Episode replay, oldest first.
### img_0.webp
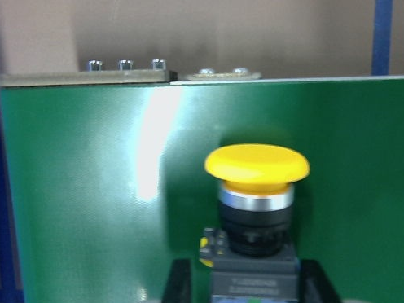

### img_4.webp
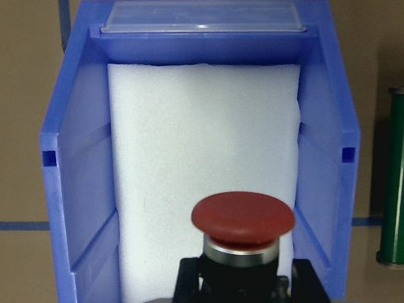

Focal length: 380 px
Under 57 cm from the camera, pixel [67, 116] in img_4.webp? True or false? true
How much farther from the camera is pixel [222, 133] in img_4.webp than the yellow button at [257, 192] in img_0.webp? 20.3 cm
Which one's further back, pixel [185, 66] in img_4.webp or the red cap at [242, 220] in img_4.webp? pixel [185, 66] in img_4.webp
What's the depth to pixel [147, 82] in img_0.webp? 16.2 cm
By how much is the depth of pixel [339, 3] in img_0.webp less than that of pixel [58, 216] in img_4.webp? 4.5 cm
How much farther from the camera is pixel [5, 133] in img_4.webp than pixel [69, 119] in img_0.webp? 21.8 cm
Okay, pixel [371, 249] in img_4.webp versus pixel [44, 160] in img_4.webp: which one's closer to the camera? pixel [44, 160] in img_4.webp
